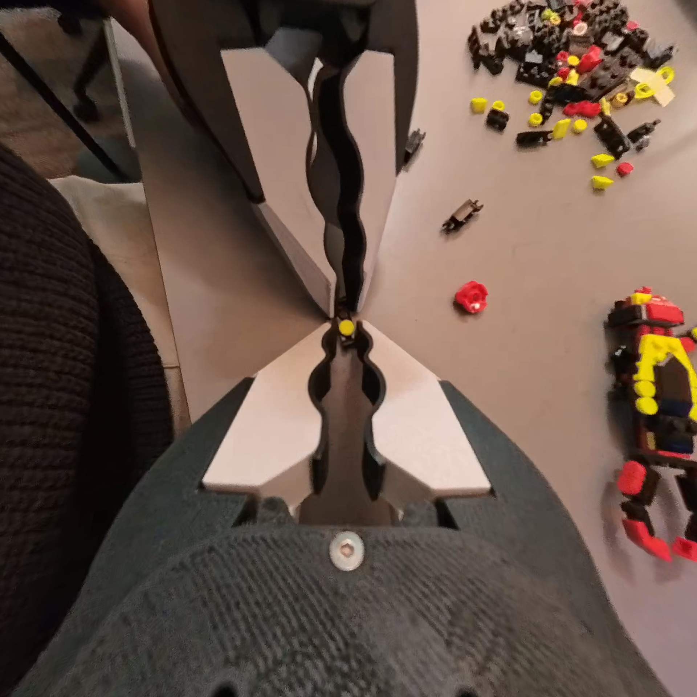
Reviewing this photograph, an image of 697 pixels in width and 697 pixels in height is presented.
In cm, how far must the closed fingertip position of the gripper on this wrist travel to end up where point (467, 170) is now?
12.9

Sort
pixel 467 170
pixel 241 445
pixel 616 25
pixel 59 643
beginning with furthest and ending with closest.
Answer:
pixel 616 25
pixel 467 170
pixel 241 445
pixel 59 643

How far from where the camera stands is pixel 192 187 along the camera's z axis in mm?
169

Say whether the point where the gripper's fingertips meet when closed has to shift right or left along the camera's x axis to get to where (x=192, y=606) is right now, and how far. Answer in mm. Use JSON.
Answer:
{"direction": "left", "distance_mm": 23}

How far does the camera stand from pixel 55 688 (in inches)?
1.55

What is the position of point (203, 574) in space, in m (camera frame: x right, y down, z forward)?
(-0.023, 0.036, 0.047)

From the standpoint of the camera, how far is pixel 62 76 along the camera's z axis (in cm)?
99.6

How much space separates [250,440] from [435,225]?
16.0cm

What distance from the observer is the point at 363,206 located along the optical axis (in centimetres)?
12.7

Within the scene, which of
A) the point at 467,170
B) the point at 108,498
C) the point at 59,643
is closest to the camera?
the point at 59,643

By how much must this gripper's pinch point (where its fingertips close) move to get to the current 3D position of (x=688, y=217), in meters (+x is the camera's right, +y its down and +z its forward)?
(0.221, -0.071, 0.038)

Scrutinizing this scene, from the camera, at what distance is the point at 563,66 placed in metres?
0.206

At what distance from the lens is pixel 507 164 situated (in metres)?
0.190

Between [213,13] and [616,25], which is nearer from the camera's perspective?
[213,13]

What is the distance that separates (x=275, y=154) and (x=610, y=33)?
0.979 feet

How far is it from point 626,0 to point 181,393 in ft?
1.453

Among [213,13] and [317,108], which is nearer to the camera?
[213,13]

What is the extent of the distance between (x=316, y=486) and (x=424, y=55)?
0.918 feet

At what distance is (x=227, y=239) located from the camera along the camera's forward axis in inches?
6.45

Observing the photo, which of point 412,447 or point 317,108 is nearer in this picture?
point 412,447

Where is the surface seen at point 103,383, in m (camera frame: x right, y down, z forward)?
(-0.111, 0.016, 0.132)

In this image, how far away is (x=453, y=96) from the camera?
0.651 feet

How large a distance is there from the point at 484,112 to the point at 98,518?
30.9cm

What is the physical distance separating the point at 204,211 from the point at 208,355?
0.277 feet

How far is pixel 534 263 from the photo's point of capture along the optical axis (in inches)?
6.88

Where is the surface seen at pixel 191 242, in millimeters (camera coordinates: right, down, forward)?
(-87, -59, 162)

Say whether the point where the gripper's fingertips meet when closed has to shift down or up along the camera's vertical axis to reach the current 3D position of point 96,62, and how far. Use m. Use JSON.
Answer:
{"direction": "up", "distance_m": 0.845}
